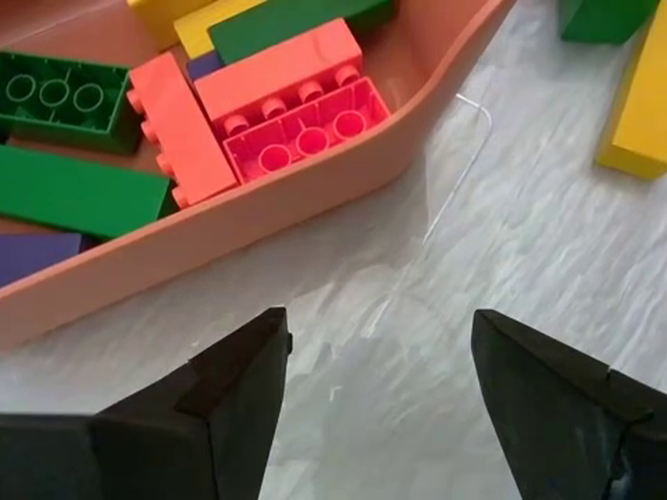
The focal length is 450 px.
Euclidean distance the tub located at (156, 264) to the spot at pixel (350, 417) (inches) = 3.6
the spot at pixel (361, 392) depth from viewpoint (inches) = 6.9
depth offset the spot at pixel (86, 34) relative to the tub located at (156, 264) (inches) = 3.0
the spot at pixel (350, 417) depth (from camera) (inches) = 6.8
